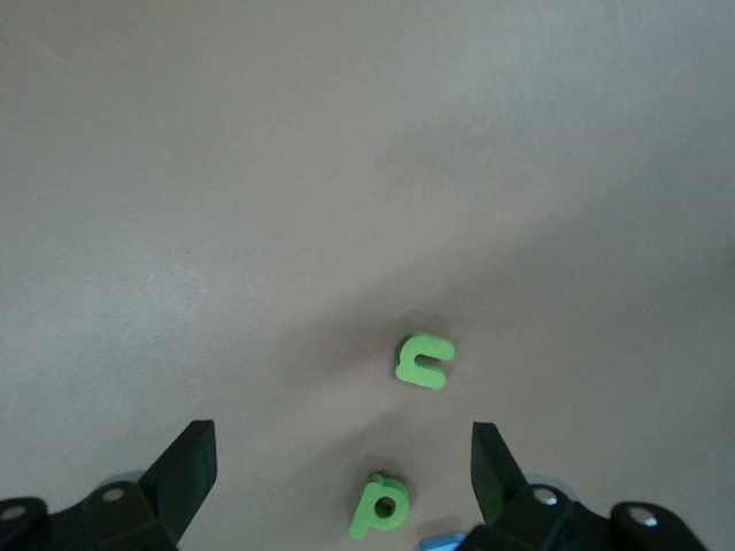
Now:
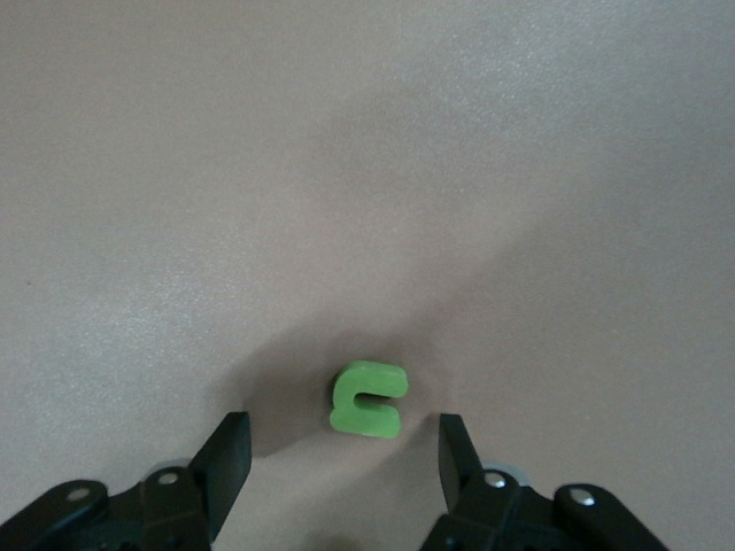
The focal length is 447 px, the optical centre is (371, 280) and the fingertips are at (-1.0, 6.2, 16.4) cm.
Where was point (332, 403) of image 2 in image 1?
[398, 359]
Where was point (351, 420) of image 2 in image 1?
[410, 373]
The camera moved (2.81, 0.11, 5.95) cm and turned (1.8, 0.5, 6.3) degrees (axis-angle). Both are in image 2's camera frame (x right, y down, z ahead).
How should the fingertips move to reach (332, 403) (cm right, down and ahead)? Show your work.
Match in image 1: (398, 359)
Lens distortion: small
Corrected for the turn = (398, 359) rotated by (-1.8, -0.5, -6.3) degrees = (404, 370)
Disparity in x = 404 - 332 = 72 px
Pixels from centre = 404 - 371 = 33 px
Depth = (focal length · move right - pixels from centre · move ahead) / disparity = (447 · 2.81 - 33 · 5.95) / 72 = (1256.07 - 196.35) / 72 = 1059.72 / 72 = 14.7 cm
Right of the camera = (x - centre x) · depth / focal length = (332 - 371) · 14.7 / 447 = -1.3 cm
Down from the camera = (y - centre y) · depth / focal length = (403 - 280) · 14.7 / 447 = 4.0 cm
From the fingertips = (right, down, depth) - fingertips = (-1.3, 4.0, 14.7) - (-1.0, 6.2, 16.4) = (-0.3, -2.2, -1.7) cm
Between the fingers? no
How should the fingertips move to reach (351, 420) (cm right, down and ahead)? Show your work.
Match in image 1: (410, 373)
Lens distortion: small
Corrected for the turn = (410, 373) rotated by (-1.8, -0.5, -6.3) degrees = (417, 383)
Disparity in x = 417 - 351 = 66 px
Pixels from centre = 417 - 371 = 46 px
Depth = (focal length · move right - pixels from centre · move ahead) / disparity = (447 · 2.81 - 46 · 5.95) / 66 = (1256.07 - 273.7) / 66 = 982.37 / 66 = 14.9 cm
Right of the camera = (x - centre x) · depth / focal length = (351 - 371) · 14.9 / 447 = -0.7 cm
Down from the camera = (y - centre y) · depth / focal length = (420 - 280) · 14.9 / 447 = 4.7 cm
From the fingertips = (right, down, depth) - fingertips = (-0.7, 4.7, 14.9) - (-1.0, 6.2, 16.4) = (0.3, -1.5, -1.5) cm
Between the fingers? maybe
